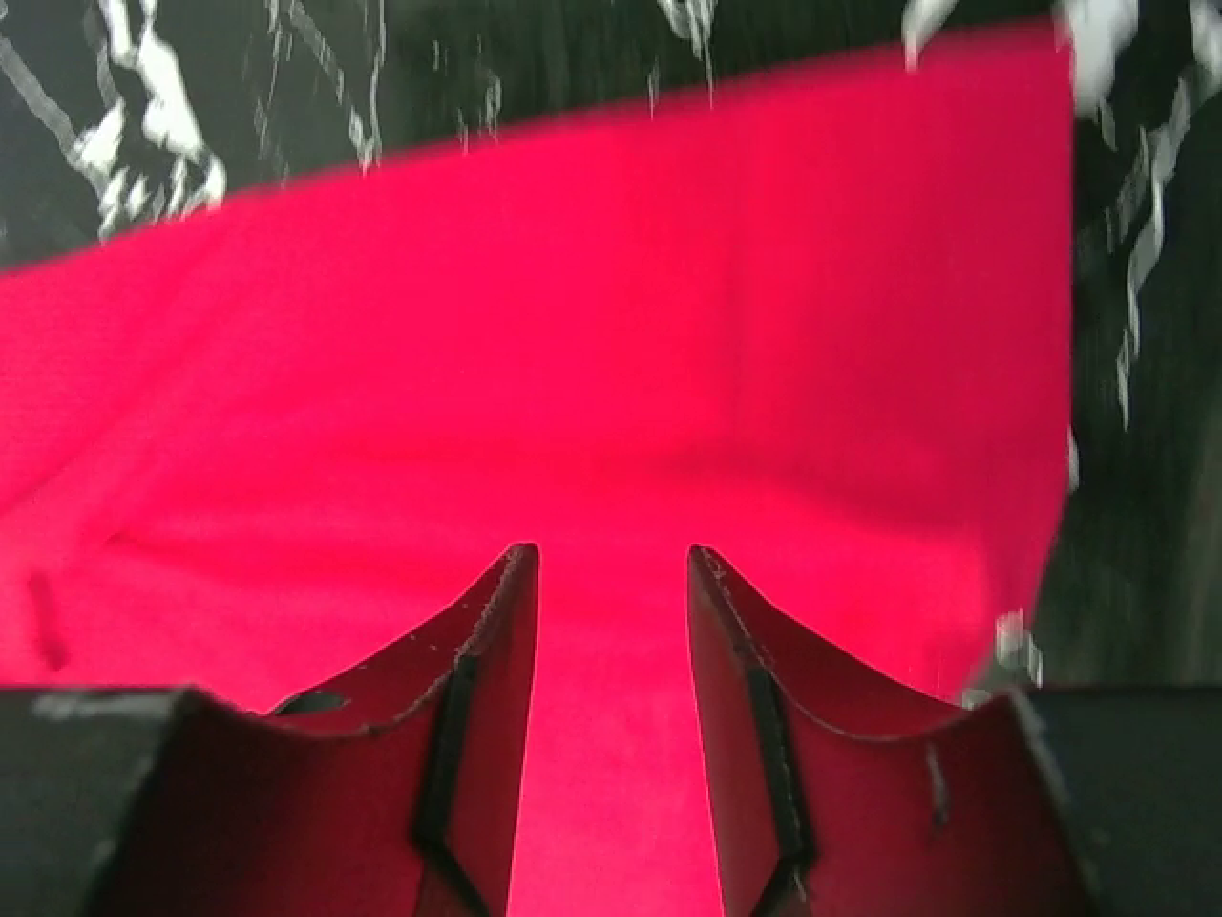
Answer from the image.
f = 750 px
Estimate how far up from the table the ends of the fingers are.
2.0 in
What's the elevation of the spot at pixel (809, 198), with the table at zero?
0.0 in
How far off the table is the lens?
6.6 in
